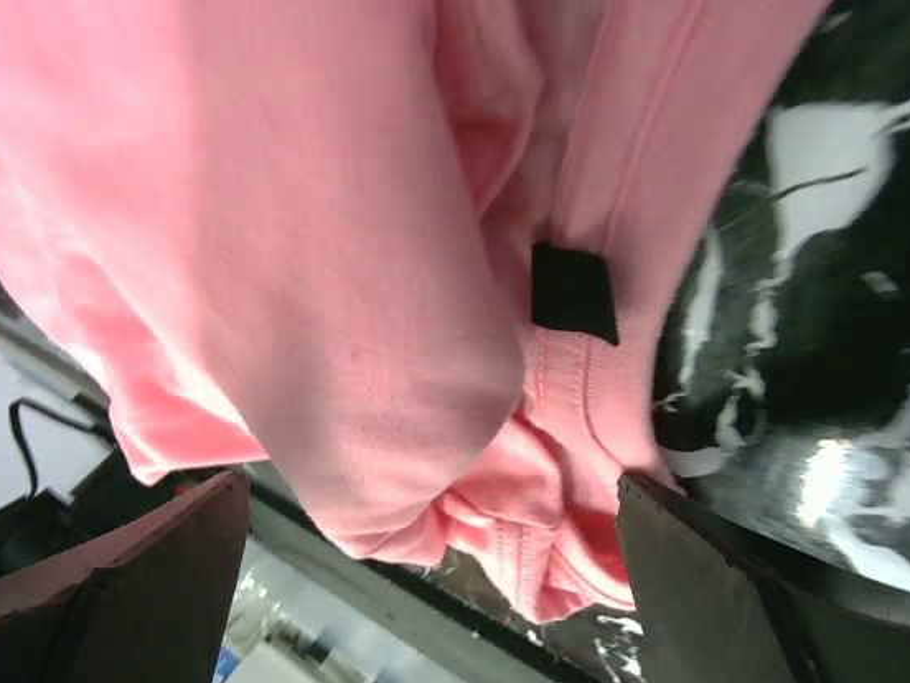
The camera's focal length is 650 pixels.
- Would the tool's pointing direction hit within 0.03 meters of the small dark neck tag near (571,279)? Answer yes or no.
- No.
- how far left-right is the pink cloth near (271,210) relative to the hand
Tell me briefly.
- Maybe 0.021 meters to the left.
